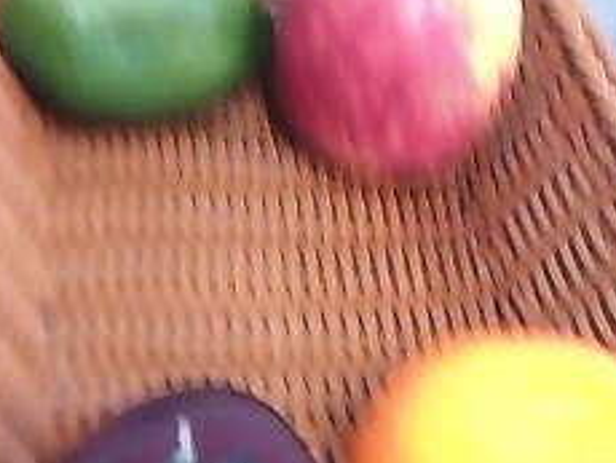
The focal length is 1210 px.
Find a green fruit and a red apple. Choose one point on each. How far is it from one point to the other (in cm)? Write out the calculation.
Green fruit: at (127, 20), depth ≈ 34.3 cm
Red apple: at (403, 12), depth ≈ 33.2 cm
Difference in the image plane ≈ 7.6 cm
Depth difference = 34.3 - 33.2 = 1.1 cm
Distance = √(difference in the image plane² + depth difference²) = √(7.6² + 1.1²) = 7.7 cm
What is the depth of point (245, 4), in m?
0.36
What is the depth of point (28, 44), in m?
0.35
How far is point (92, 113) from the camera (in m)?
0.36
